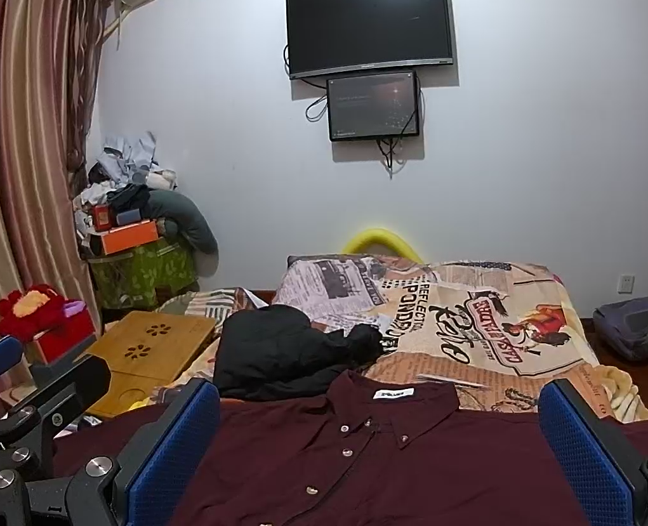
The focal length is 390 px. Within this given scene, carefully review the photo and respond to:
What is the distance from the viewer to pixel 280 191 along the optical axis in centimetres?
187.1

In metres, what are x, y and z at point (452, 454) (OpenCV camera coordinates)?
(0.147, 0.229, 0.407)

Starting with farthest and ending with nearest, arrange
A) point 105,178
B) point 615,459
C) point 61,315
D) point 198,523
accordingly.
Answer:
point 105,178 → point 61,315 → point 198,523 → point 615,459

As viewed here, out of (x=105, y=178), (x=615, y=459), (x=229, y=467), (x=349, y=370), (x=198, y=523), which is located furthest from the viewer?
(x=105, y=178)

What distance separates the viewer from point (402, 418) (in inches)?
19.65

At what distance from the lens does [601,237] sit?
147.4 cm

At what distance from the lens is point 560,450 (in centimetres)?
8.4

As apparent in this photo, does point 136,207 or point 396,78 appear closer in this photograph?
point 396,78

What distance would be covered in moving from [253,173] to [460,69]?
42.74 inches

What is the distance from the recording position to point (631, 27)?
1.12 meters

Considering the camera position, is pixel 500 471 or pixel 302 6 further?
pixel 302 6

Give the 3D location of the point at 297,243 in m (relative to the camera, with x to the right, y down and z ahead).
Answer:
(-0.129, -0.094, 1.928)

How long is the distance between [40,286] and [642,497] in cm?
157.5

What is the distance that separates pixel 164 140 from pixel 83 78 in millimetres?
710

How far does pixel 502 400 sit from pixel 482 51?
1.48m

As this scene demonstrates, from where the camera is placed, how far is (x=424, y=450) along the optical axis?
0.43 meters

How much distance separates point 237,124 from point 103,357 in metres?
1.31

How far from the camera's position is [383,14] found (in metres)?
1.42

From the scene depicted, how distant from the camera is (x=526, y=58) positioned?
135.2 centimetres

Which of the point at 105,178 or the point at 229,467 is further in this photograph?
the point at 105,178

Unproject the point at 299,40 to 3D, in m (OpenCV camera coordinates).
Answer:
(-0.139, -0.996, 1.557)

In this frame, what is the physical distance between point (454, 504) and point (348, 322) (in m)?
0.58

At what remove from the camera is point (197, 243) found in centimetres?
198.3
